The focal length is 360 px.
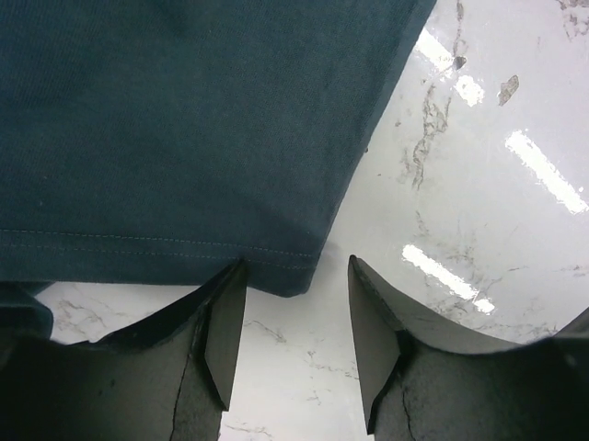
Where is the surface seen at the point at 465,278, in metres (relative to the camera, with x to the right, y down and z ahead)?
(0.082, 0.028, 0.177)

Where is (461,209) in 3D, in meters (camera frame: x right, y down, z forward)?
(0.071, -0.006, 0.157)

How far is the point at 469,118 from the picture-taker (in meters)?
0.139

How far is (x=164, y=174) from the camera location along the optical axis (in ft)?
0.391

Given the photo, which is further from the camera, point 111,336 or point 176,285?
point 176,285

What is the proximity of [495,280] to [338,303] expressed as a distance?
0.268 ft

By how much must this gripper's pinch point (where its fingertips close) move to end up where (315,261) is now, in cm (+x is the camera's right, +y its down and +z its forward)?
(0.8, -0.1, 0.9)

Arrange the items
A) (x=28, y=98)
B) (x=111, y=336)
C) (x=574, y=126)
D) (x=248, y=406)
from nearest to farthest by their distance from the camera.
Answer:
1. (x=111, y=336)
2. (x=28, y=98)
3. (x=574, y=126)
4. (x=248, y=406)

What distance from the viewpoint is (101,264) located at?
0.121 meters

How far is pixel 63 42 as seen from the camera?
0.303 feet

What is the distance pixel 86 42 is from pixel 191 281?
8.6 cm

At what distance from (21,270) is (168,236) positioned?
4.4 cm

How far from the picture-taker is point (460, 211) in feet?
0.519

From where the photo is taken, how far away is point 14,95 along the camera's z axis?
0.093m

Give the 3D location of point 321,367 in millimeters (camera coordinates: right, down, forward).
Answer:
(12, 77, 189)

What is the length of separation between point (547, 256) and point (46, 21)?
0.220m

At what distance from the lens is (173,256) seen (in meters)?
0.132

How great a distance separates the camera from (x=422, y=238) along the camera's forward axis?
0.530ft

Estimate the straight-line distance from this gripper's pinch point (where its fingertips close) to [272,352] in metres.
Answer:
0.056

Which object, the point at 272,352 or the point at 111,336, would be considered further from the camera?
the point at 272,352

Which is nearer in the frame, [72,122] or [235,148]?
[72,122]

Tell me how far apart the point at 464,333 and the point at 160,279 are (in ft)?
0.344

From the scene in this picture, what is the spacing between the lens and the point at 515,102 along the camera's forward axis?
139mm

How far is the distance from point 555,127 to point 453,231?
0.059m

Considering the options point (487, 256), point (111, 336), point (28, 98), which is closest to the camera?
point (111, 336)

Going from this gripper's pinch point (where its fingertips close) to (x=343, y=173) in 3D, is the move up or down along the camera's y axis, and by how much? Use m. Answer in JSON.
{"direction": "up", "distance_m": 0.037}

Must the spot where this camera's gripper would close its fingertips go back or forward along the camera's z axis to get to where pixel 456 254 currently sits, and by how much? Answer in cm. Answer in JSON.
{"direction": "forward", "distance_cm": 1.9}
